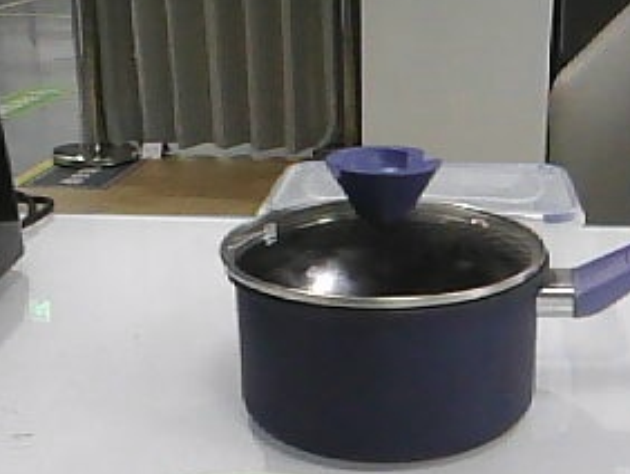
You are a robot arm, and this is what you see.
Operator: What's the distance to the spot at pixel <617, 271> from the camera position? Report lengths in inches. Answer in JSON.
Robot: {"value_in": 22.1}
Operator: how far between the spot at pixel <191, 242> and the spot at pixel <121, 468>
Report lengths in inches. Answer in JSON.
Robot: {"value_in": 14.0}
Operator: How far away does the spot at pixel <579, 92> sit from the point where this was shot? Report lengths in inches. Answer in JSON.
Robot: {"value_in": 62.0}
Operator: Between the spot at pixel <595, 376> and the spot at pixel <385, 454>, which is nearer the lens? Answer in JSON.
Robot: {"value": "spot at pixel <385, 454>"}
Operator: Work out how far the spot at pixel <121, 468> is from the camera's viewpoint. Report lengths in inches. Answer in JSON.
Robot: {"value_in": 21.6}
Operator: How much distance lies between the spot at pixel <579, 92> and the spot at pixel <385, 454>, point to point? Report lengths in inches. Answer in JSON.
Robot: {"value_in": 44.8}
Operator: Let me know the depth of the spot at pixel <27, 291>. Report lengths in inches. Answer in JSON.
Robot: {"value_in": 31.1}
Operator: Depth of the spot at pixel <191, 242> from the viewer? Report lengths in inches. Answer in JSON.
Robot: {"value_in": 34.9}
